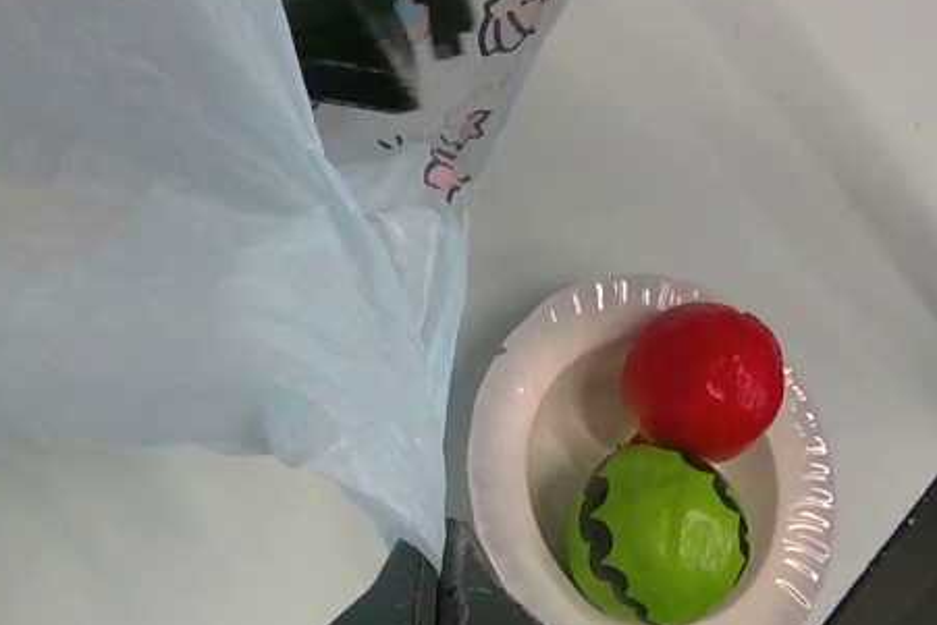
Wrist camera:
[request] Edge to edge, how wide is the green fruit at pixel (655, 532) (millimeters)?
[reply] 76 mm, roughly.
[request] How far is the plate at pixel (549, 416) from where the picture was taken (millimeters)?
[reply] 403 mm from the camera.
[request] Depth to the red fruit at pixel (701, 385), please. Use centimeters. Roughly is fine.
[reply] That's 36 cm.
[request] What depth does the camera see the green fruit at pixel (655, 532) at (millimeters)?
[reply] Roughly 338 mm.
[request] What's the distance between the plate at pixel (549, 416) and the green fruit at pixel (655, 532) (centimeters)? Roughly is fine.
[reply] They're about 9 cm apart.
